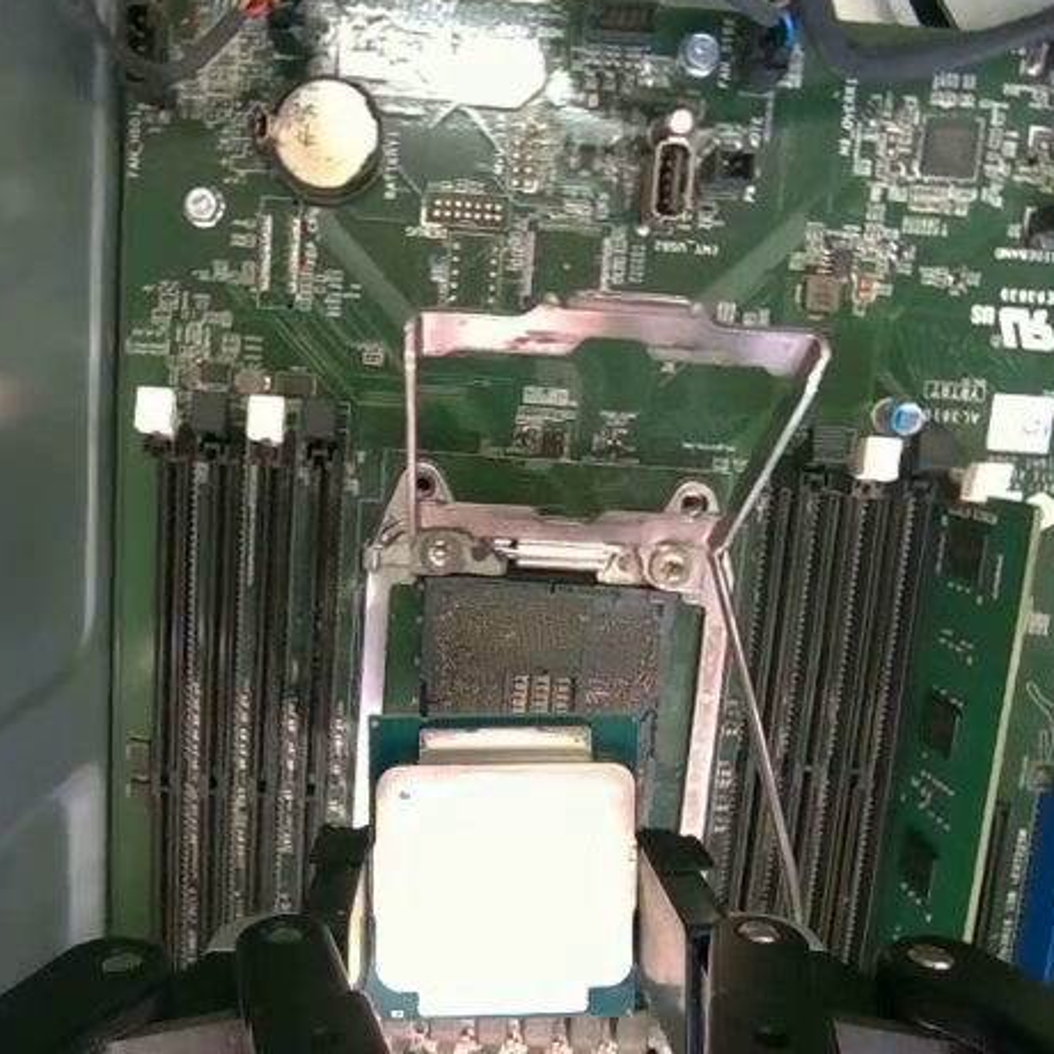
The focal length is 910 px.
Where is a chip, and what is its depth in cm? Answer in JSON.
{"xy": [952, 138], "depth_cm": 18.0}
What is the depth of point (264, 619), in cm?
18.7
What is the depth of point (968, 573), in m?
0.17
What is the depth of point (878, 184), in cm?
18.1
